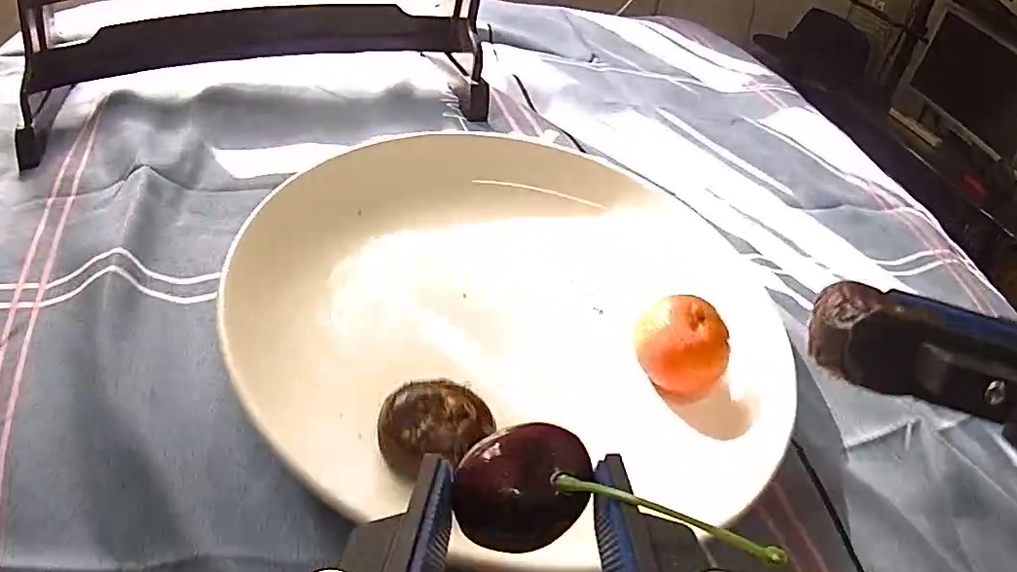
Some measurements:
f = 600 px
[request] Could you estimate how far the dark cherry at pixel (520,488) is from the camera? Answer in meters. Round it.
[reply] Close to 0.11 m.
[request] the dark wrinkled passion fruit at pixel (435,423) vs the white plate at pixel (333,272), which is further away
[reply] I think the white plate.
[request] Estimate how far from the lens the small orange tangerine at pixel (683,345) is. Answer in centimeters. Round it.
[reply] Looks like 25 cm.
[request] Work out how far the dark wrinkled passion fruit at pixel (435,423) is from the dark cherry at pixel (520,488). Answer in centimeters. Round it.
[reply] Around 9 cm.
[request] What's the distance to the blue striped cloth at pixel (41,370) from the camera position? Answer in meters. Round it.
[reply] It's 0.20 m away.
